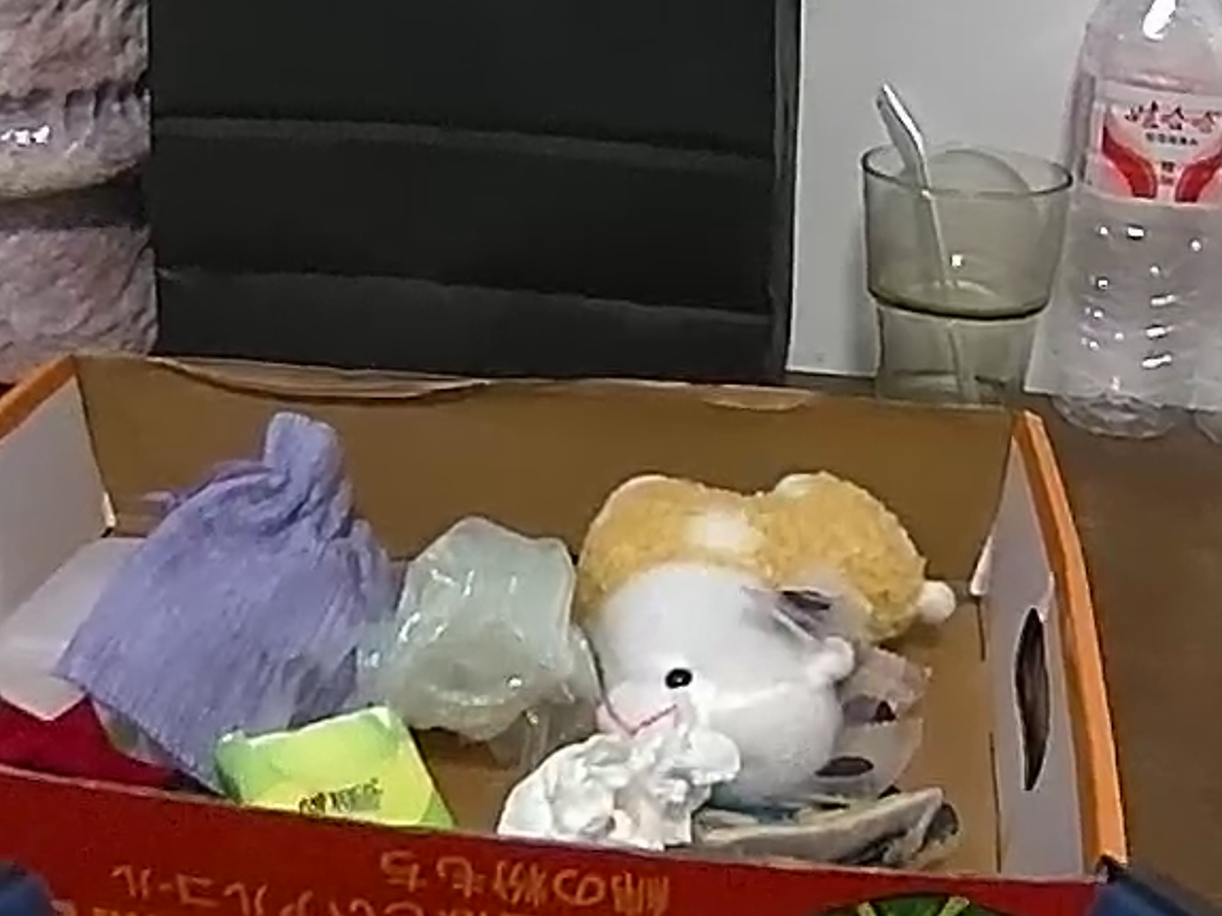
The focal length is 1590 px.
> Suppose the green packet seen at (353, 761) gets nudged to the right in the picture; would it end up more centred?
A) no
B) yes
B) yes
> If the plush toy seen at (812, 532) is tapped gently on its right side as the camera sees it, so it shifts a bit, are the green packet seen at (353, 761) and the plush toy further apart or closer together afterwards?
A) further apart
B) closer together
B) closer together
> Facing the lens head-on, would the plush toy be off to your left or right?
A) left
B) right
A) left
